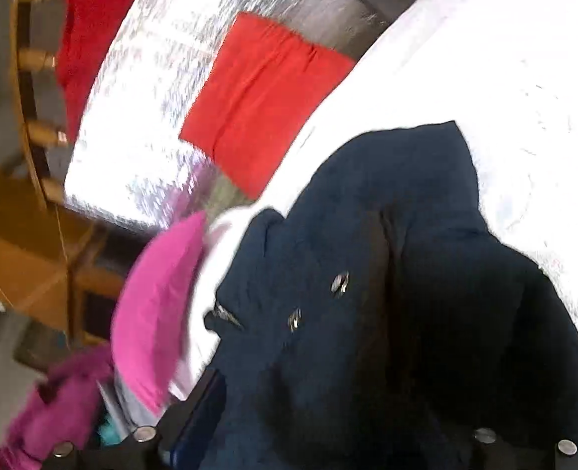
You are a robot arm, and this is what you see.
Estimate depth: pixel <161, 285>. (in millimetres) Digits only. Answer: 512
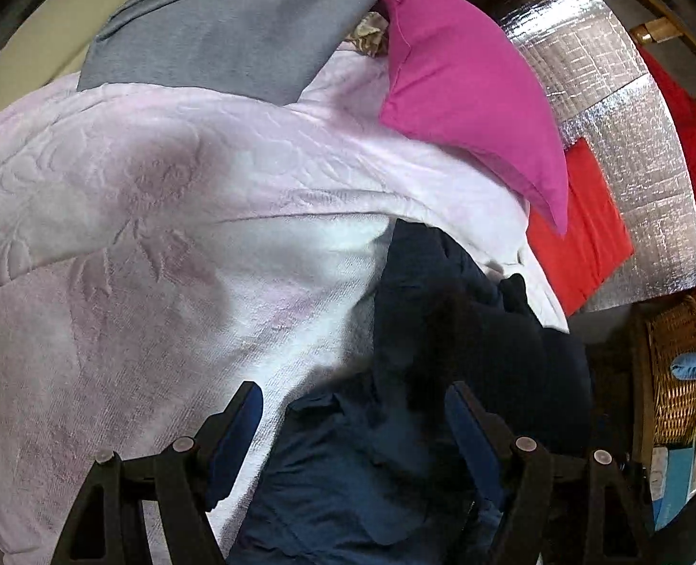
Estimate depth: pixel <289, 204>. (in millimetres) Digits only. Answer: 231
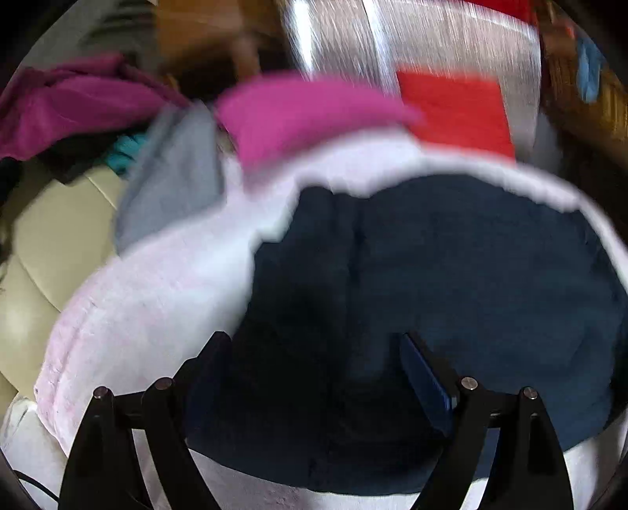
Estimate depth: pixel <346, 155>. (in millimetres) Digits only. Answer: 436
